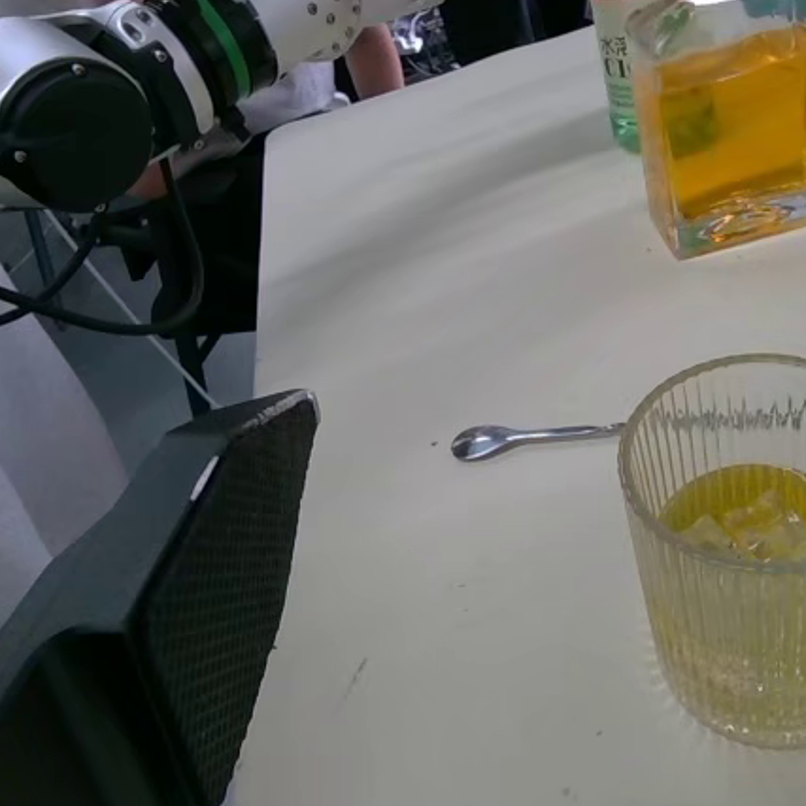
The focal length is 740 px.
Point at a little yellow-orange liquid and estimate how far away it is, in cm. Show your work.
Location: (731, 116)
Endpoints: (725, 47), (761, 197)
Apparent span = √((761 - 725)² + (197 - 47)²) = 154 px
True span ≈ 7.6 cm
Depth = focal length × true span / apparent span = 740 × 7.6 / 154 = 36.5 cm
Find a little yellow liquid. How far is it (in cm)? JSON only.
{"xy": [769, 654], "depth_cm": 17.4}
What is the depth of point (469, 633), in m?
0.25
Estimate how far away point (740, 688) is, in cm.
19.2
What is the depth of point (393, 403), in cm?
35.0
